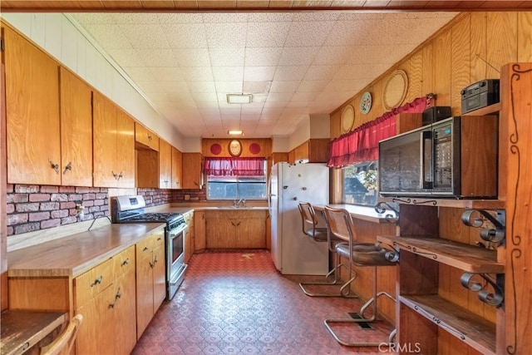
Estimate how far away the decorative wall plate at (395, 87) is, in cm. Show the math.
Edges: (402, 69), (387, 109)
Physical size ~ 40.8 cm
Size in the image = sqrt((402 - 387)**2 + (109 - 69)**2) = 43 px
Focal length ~ 260 px
Depth = focal length * physical size / size in the image = 260 * 40.8 / 43 = 246.7 cm
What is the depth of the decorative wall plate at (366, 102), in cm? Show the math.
Edges: (366, 91), (365, 114)
Physical size ~ 27.2 cm
Size in the image = sqrt((366 - 365)**2 + (114 - 91)**2) = 23 px
Depth = focal length * physical size / size in the image = 260 * 27.2 / 23 = 307.5 cm
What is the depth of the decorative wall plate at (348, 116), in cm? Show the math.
Edges: (348, 104), (346, 132)
Physical size ~ 37.5 cm
Size in the image = sqrt((348 - 346)**2 + (132 - 104)**2) = 28 px
Depth = focal length * physical size / size in the image = 260 * 37.5 / 28 = 348.2 cm
